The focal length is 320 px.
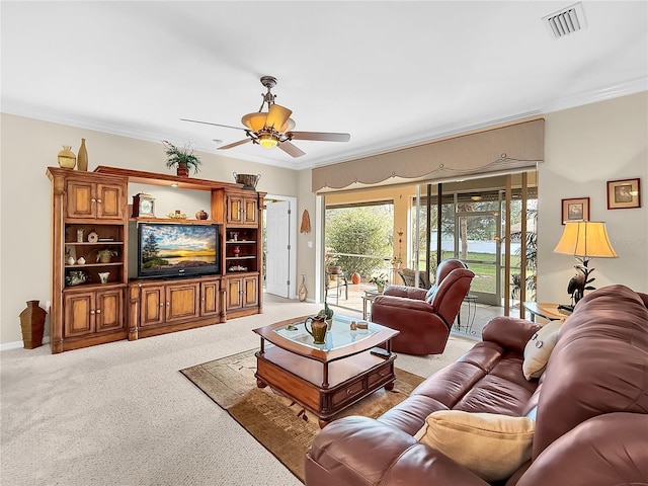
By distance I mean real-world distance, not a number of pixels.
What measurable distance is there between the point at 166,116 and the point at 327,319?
3179 millimetres

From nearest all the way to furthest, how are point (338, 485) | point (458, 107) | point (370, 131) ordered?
point (338, 485), point (458, 107), point (370, 131)

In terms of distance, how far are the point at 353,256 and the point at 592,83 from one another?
433cm

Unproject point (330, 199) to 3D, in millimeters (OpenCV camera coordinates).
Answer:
(131, -858, 6344)

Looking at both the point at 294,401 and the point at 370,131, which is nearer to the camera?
the point at 294,401

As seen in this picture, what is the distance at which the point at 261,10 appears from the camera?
2.07m

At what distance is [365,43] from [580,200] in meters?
2.73

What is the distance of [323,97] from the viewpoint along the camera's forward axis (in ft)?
11.1

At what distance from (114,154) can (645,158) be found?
601 centimetres

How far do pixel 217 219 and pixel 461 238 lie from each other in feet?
12.1

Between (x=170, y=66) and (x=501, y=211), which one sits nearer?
(x=170, y=66)

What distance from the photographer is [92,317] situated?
3771 millimetres

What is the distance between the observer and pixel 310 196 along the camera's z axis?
629cm

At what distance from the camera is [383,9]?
6.72ft

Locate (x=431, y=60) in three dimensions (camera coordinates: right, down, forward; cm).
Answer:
(90, -152, 264)

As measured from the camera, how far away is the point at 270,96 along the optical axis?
3066 mm

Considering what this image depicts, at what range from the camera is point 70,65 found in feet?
9.04

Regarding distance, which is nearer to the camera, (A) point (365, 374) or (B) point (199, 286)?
(A) point (365, 374)

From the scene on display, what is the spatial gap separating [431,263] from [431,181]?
1219mm

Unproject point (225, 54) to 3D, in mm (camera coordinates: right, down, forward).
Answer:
(-795, -1521, 2562)

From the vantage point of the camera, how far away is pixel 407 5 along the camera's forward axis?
6.61ft

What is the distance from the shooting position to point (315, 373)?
8.05ft

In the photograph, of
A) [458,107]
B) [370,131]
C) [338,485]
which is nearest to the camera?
[338,485]
